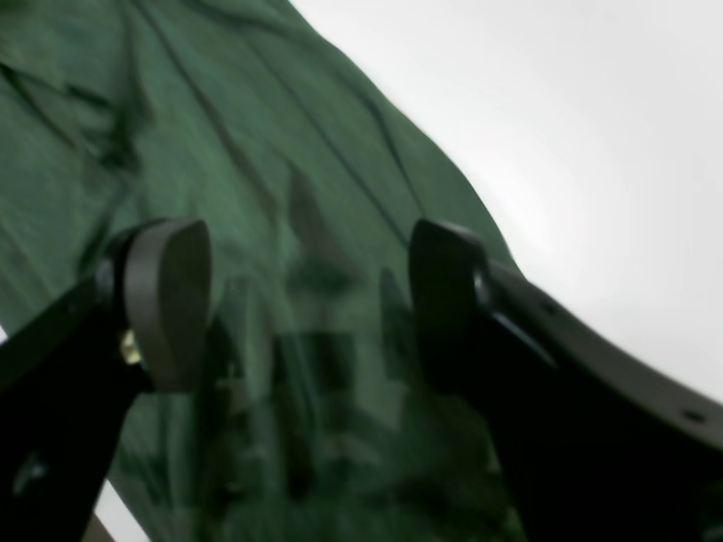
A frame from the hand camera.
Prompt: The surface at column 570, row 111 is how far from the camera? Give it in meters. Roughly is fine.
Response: The surface at column 570, row 111 sits about 0.17 m away.

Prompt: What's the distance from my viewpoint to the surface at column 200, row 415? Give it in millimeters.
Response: Depth: 180 mm.

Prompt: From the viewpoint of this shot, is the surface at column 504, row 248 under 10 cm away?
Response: no

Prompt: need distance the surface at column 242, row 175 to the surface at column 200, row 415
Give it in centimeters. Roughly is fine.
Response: It comes to 11 cm.

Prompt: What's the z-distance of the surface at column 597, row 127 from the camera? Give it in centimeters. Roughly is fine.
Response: About 17 cm from the camera.

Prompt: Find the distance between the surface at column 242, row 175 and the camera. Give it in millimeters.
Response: Roughly 186 mm from the viewpoint.

